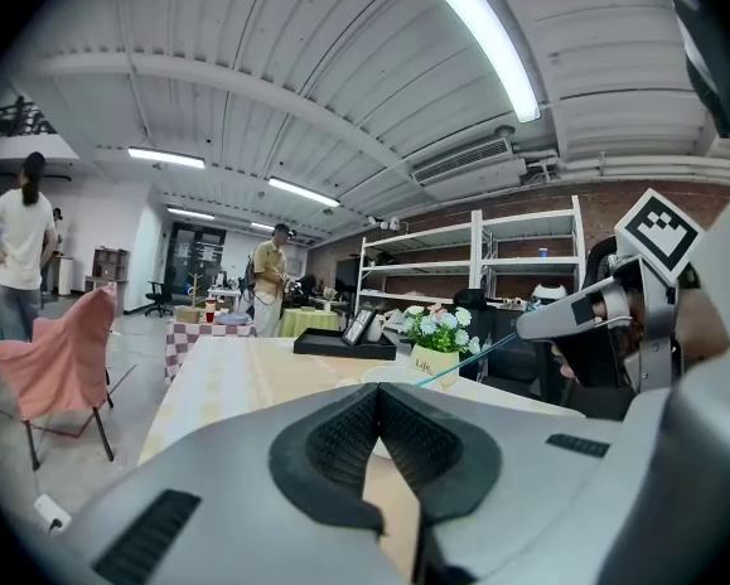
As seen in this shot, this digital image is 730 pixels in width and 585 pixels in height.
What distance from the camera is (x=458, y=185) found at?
7.092 ft

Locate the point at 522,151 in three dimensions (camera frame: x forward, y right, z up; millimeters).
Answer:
(1430, 1734, 1580)

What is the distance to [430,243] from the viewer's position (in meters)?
2.675

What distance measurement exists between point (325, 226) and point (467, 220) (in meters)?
3.832

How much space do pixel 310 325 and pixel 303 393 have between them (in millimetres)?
1619

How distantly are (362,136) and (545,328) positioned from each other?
2.524 meters

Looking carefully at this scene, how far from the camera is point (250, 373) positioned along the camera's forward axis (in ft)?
1.135

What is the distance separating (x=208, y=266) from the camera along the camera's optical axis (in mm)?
4599

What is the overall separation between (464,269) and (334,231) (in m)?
4.093

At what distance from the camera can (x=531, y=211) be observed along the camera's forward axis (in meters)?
1.738

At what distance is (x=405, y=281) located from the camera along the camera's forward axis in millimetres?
3199

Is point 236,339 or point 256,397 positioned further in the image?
point 236,339

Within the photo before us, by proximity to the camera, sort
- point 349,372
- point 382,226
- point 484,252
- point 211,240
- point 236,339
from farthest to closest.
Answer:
point 211,240
point 382,226
point 484,252
point 236,339
point 349,372

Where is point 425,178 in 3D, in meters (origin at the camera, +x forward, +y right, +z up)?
(2.197, 0.778, 1.499)

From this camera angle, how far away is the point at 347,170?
2683mm

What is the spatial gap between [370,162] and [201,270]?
528.0 centimetres

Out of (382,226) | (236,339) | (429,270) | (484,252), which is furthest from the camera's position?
(382,226)

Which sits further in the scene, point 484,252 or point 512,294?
point 484,252

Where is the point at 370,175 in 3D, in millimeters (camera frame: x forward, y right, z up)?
(2761, 65, 1866)

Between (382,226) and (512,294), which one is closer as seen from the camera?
(512,294)

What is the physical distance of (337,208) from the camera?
403.2 centimetres

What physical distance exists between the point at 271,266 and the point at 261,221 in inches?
137.52

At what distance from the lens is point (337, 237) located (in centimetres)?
512.2
